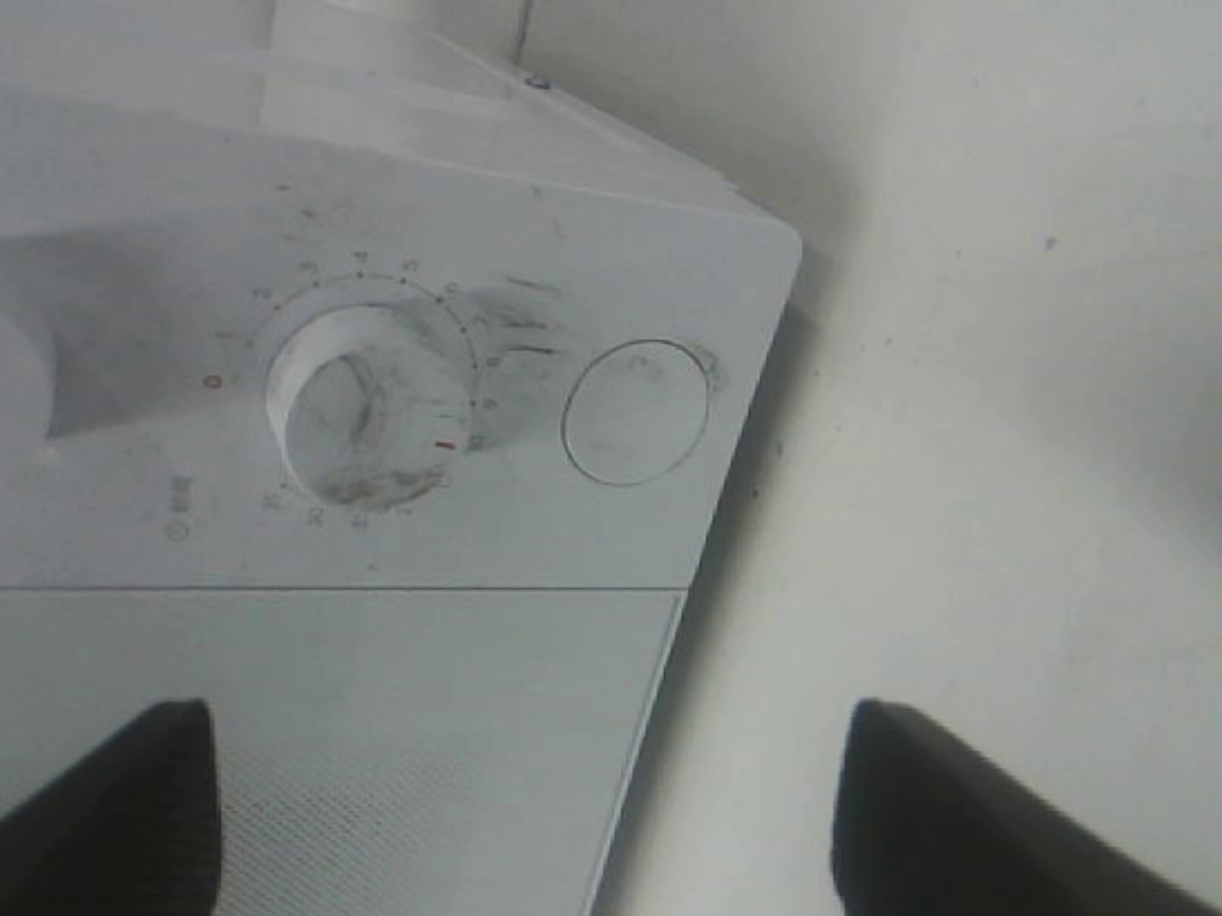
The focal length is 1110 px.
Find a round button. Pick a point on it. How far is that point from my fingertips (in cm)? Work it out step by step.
Where the fingertips would meet: at (526, 783), depth ~ 12.0 cm
Round button: at (637, 412), depth ~ 24.7 cm
Forward = object depth - fingertip depth = 24.7 - 12.0 = 12.7 cm
Right of the fingertips ~ 2.5 cm
Down from the fingertips ~ -4.9 cm
Straight-line distance = sqrt(forward**2 + right**2 + down**2) = sqrt(12.7**2 + 2.5**2 + (-4.9)**2) = 13.8 cm
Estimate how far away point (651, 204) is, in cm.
22.6
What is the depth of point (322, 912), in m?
0.287
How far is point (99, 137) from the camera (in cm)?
18.6
